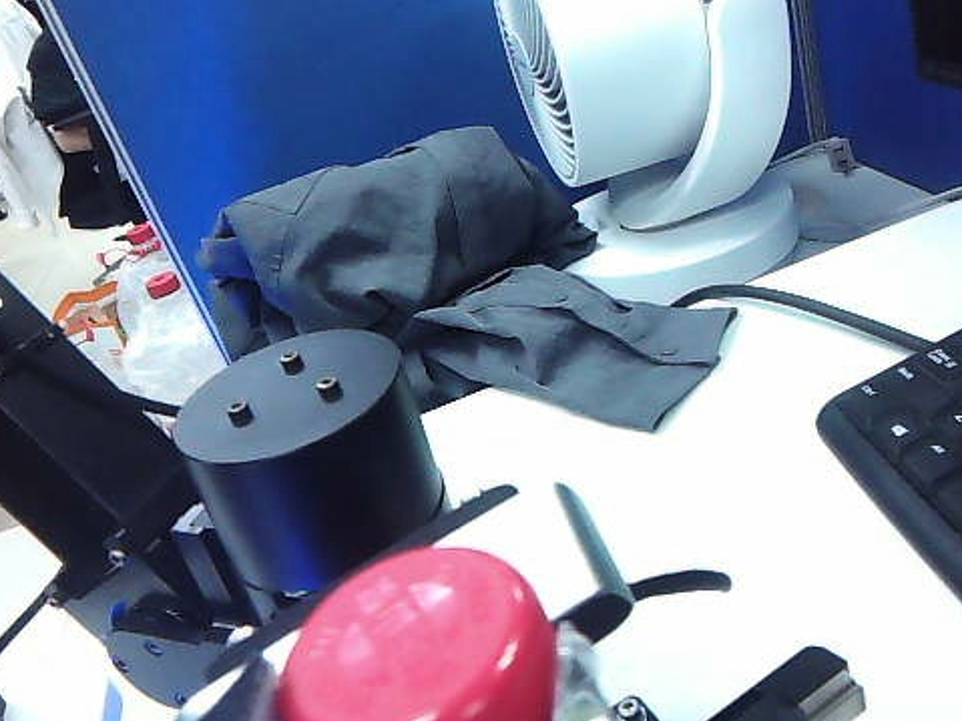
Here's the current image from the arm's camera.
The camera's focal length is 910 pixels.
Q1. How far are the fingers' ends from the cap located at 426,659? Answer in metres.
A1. 0.004

